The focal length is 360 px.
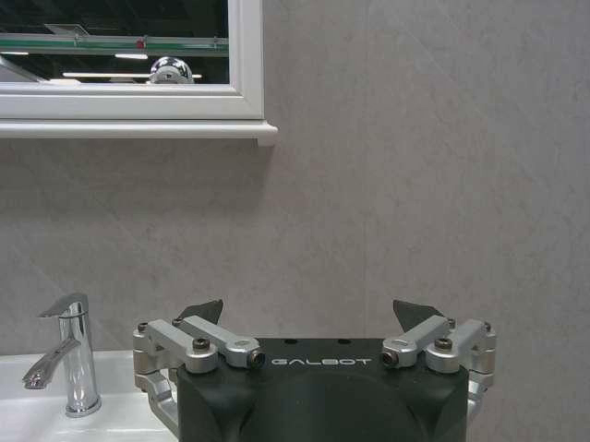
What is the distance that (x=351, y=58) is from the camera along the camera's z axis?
59.5cm

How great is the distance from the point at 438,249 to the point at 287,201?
286mm

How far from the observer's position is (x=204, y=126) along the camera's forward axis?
488 millimetres

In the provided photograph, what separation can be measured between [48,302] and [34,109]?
33.0 centimetres

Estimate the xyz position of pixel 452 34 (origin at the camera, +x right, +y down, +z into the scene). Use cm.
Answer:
(26.2, -31.0, 59.6)

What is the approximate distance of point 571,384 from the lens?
0.70 metres

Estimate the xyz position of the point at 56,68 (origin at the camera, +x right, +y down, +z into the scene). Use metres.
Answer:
(-0.363, -0.233, 0.541)

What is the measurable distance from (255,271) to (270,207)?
118 millimetres

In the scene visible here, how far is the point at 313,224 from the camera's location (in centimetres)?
63.4

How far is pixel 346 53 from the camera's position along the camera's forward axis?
59.4cm

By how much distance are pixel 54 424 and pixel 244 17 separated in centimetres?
66.4

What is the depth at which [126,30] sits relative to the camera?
54.5cm

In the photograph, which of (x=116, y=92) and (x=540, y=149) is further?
(x=540, y=149)

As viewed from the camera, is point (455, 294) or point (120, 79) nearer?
point (120, 79)

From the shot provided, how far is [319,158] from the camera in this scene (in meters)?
0.62

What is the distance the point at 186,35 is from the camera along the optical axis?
0.55 metres

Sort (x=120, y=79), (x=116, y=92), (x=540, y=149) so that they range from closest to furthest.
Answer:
(x=116, y=92) → (x=120, y=79) → (x=540, y=149)

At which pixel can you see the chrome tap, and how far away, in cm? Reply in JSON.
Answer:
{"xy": [69, 355], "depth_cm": 54.8}
